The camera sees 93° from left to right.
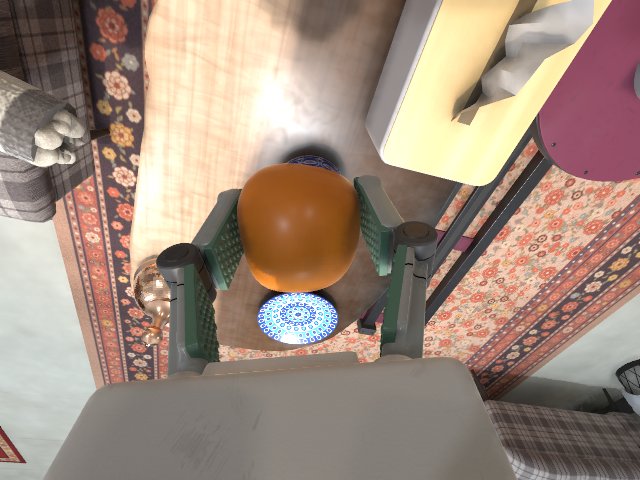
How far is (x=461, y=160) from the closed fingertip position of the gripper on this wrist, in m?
0.238

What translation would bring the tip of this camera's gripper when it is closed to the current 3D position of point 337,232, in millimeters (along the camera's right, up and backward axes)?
(17, -11, 29)

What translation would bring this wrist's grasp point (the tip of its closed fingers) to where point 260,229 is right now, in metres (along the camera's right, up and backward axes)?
(-0.015, -0.010, 0.031)

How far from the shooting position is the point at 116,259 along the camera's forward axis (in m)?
1.069

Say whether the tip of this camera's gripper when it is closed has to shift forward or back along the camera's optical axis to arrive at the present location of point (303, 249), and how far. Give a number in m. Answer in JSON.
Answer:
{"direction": "back", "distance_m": 0.035}

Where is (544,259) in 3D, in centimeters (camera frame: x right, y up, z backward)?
(83.5, -7.3, -113.4)

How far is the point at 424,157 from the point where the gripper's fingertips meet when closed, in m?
0.212

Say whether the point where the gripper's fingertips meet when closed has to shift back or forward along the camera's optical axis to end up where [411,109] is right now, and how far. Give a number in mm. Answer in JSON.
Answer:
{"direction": "forward", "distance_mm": 131}

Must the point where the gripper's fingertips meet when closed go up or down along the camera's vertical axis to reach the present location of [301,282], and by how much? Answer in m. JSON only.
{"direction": "down", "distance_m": 0.033}

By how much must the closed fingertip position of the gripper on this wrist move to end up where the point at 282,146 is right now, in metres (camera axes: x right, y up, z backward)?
(-0.042, 0.113, -0.259)

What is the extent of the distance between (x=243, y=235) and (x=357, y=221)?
5.3 cm

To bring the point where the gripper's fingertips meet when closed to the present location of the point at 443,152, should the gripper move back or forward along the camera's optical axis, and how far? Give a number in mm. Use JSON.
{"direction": "forward", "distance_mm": 157}

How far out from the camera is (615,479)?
1289 millimetres

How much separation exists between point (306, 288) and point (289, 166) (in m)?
0.055

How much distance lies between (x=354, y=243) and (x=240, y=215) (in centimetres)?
5.3

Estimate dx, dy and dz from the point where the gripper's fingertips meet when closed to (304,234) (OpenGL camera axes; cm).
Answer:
(0.3, -1.2, 3.6)

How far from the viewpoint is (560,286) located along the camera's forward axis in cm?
122.5

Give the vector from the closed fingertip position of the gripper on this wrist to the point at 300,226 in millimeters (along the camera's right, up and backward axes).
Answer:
(2, -9, 36)

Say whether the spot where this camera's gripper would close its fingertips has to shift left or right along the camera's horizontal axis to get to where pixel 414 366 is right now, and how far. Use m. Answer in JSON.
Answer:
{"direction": "right", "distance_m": 0.028}

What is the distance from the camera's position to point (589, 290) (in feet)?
4.085
